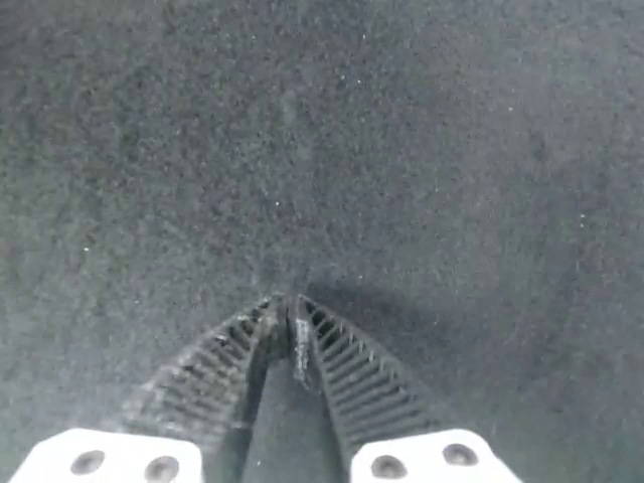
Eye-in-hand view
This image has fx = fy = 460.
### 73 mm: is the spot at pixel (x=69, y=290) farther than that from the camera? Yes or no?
yes

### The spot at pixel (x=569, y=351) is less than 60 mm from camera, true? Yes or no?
no

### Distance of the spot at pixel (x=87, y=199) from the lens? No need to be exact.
roughly 137 mm

